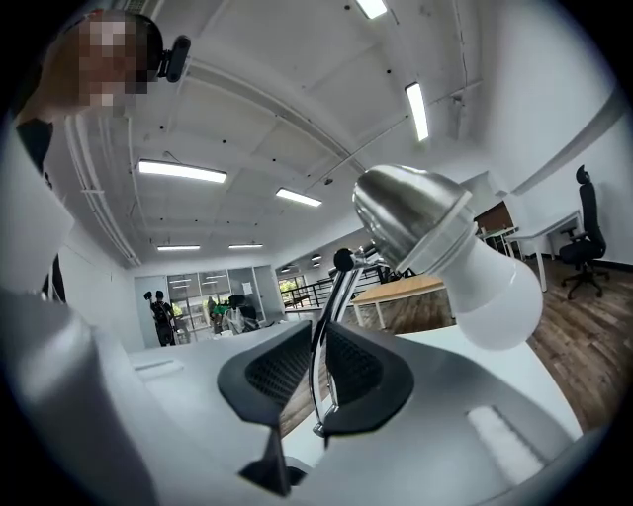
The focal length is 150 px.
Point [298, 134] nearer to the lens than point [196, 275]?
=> Yes.
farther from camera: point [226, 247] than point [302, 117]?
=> Yes.
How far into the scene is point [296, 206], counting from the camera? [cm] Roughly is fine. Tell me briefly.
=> Approximately 470 cm.
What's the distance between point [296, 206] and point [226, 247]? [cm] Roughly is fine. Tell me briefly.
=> I'd say 307 cm.
